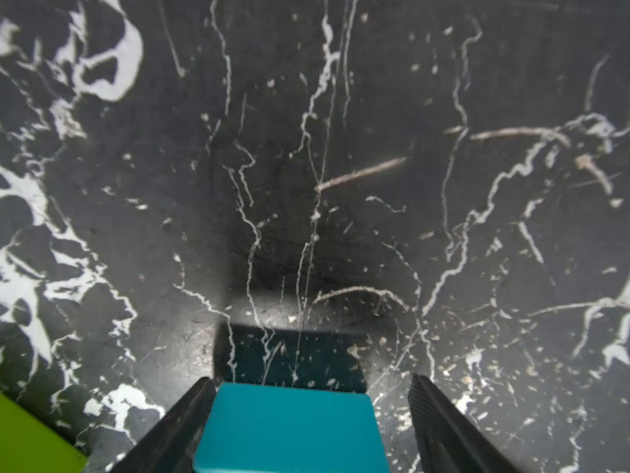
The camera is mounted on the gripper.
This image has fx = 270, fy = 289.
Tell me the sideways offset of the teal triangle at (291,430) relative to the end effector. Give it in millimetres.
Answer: left 9 mm
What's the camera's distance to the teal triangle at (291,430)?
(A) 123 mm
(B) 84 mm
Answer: (B)
